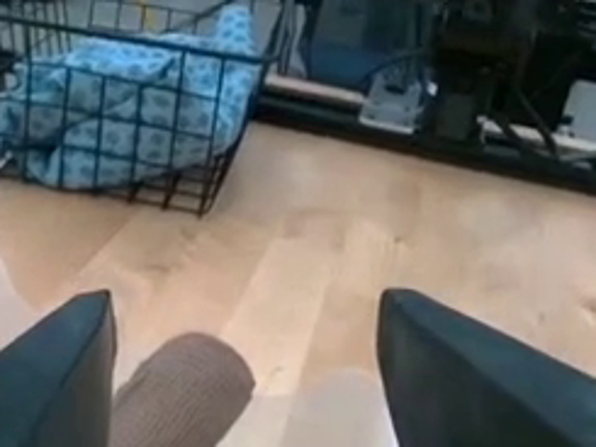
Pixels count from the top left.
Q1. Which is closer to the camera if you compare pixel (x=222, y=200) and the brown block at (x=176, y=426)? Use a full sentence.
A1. Pixel (x=222, y=200) and the brown block at (x=176, y=426) differ in depth, and the closer of them is the brown block at (x=176, y=426).

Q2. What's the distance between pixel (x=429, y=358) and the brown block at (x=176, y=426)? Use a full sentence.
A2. Going straight from pixel (x=429, y=358) to the brown block at (x=176, y=426) covers 17.9 cm.

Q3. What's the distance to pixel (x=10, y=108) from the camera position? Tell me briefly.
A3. The range from the camera to pixel (x=10, y=108) is 51.9 cm.

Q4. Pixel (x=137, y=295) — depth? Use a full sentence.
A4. The distance from the camera to pixel (x=137, y=295) comes out to 44.6 cm.

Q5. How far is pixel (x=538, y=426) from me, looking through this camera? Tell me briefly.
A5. Looking through the camera, pixel (x=538, y=426) is about 7.4 cm away.

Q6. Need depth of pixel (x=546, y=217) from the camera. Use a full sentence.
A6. Seen from the camera, pixel (x=546, y=217) lies at a depth of 66.4 cm.

